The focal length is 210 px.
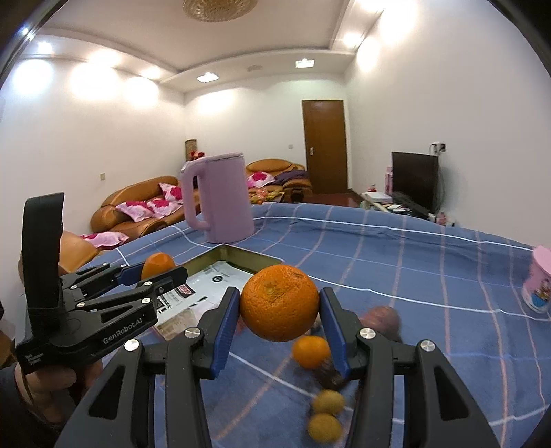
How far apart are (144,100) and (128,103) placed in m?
0.429

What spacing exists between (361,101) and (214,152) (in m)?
3.149

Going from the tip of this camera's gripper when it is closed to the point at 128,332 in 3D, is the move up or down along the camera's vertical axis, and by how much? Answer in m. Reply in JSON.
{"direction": "down", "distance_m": 0.024}

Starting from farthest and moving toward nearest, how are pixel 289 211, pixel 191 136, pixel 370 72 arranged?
pixel 191 136 → pixel 370 72 → pixel 289 211

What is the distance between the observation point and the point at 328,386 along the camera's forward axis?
0.152 m

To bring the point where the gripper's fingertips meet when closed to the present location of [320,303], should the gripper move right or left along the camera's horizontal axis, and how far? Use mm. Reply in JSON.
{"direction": "right", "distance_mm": 22}

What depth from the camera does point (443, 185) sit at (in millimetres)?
1257

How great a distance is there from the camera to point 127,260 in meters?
0.409

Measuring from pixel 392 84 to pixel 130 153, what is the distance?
3.722m

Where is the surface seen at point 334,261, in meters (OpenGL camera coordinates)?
(0.106, -0.045, -0.386)

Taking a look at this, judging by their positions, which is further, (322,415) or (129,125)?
(129,125)

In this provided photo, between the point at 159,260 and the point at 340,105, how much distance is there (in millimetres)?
4708

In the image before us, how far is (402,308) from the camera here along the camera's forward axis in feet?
0.806

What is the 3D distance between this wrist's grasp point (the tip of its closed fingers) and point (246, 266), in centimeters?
25.0

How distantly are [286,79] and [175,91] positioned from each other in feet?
8.047

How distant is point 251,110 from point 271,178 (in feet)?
5.722

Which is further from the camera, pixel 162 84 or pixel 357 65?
pixel 162 84

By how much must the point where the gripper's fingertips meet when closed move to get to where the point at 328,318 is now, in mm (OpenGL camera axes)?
(23, -3, 33)

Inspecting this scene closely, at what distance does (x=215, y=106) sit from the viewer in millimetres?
3842

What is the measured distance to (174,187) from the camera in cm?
294.3

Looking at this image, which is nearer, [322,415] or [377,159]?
[322,415]

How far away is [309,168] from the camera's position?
4.262 metres

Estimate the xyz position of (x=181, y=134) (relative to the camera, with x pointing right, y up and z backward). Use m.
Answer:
(-2.130, 2.265, -3.917)

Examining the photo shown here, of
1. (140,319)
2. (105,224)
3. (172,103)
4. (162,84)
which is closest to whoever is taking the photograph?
(140,319)

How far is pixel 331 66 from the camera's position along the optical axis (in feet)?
10.147

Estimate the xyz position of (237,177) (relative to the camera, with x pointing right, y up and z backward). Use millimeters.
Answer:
(-96, 143, -486)

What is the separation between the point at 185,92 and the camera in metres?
3.734
